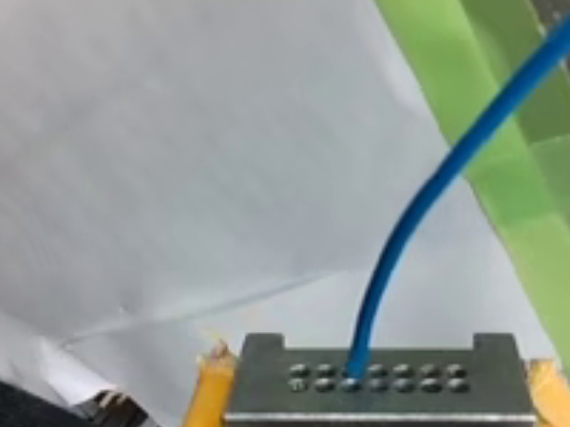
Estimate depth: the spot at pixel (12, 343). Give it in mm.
approximately 481mm
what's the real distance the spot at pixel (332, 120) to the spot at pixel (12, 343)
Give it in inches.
approximately 10.7in
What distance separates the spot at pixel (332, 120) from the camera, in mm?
approximately 290mm
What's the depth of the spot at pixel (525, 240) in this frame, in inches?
approximately 11.1in
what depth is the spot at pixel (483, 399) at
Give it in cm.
approximately 11.0cm
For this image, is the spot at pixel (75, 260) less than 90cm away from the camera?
yep
